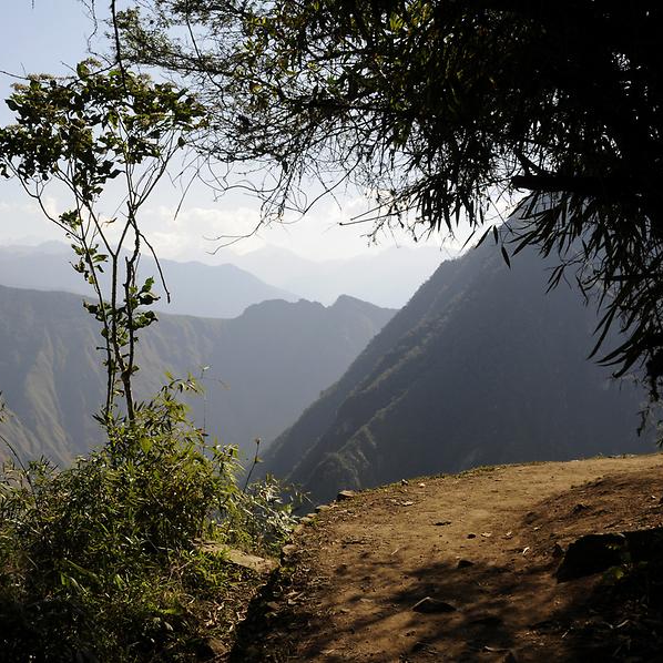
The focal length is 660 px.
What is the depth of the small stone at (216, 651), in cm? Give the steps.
Opposite edges: (199, 651), (229, 651)
Actual span ≈ 19.7 cm
Span in the image = 229 − 199 = 30 px
Distance from the camera = focal length × actual span / span in the image = 660 × 19.7 / 30 = 433.4 cm
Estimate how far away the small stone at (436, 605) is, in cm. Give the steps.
Opposite edges: (411, 607), (455, 607)
Actual span ≈ 30.8 cm
Span in the image = 455 − 411 = 44 px
Distance from the camera = focal length × actual span / span in the image = 660 × 30.8 / 44 = 462.0 cm
